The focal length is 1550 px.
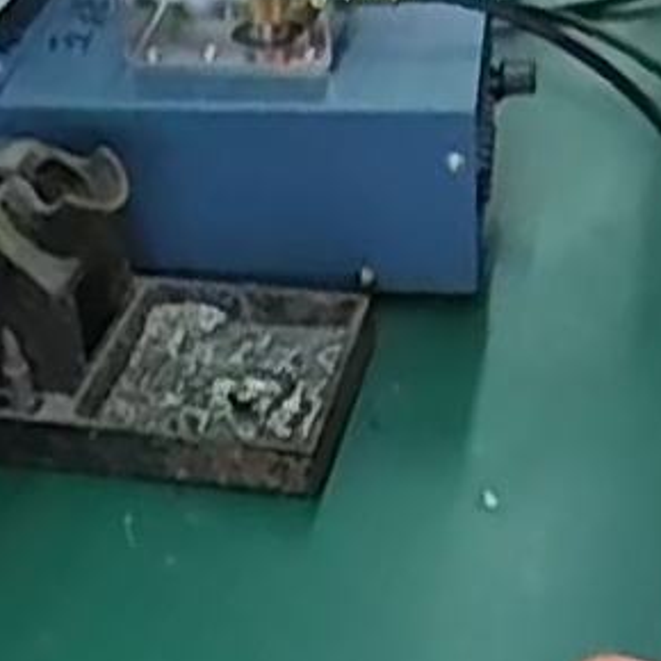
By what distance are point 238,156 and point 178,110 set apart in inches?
0.87

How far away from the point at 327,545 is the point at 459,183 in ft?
0.40

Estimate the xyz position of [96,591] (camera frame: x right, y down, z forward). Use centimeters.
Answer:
(-5.7, 6.4, 38.4)

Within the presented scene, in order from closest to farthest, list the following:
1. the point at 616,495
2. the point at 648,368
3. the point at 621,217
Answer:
1. the point at 616,495
2. the point at 648,368
3. the point at 621,217

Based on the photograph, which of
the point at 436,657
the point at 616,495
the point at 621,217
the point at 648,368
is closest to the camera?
the point at 436,657

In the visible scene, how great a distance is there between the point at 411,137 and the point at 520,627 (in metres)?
0.15

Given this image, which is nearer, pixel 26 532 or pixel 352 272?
pixel 26 532

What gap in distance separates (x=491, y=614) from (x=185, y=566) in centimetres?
7.8

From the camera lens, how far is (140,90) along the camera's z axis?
473mm

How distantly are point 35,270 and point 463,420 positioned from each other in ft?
0.42

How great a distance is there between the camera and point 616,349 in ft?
1.51

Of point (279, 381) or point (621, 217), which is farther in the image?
point (621, 217)

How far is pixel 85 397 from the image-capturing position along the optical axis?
17.13 inches

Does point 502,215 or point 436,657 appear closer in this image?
point 436,657

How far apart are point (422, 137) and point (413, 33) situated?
4.5cm

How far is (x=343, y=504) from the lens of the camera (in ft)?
1.36

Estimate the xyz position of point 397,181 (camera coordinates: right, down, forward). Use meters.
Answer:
(0.020, -0.044, 0.462)

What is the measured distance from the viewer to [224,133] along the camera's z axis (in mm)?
463

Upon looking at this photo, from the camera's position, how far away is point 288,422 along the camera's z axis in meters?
0.43

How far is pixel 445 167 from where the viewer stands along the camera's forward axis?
1.493 feet

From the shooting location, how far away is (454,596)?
1.272 ft

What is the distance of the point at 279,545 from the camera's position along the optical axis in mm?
400

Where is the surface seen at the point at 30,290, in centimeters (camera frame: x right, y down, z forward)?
(-7.8, -1.0, 41.0)
